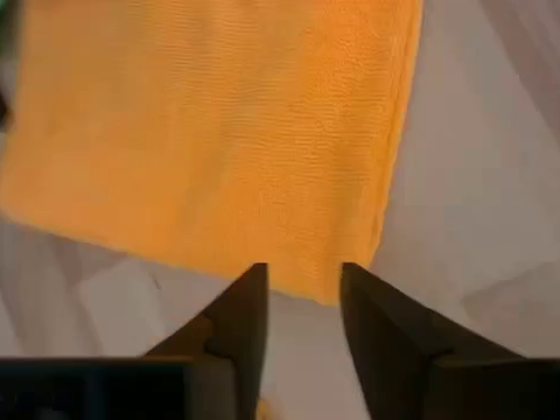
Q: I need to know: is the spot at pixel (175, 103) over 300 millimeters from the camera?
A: Nope
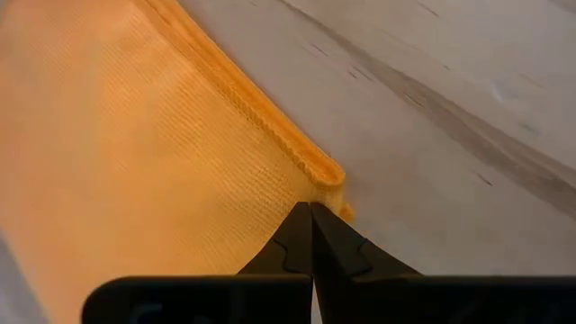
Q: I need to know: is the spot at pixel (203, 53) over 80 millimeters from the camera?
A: Yep
